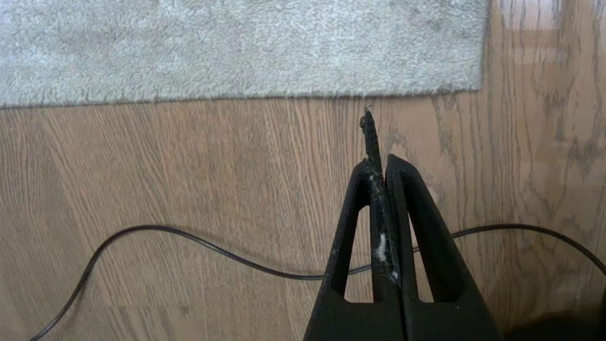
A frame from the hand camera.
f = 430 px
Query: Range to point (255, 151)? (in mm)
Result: 503 millimeters
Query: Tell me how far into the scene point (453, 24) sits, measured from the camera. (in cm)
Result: 40.5 centimeters
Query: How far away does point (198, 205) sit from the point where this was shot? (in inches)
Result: 21.2 inches
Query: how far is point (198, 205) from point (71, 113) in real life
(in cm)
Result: 17.3 centimeters
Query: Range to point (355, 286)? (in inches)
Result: 21.5 inches
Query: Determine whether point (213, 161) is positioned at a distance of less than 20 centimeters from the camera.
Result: no
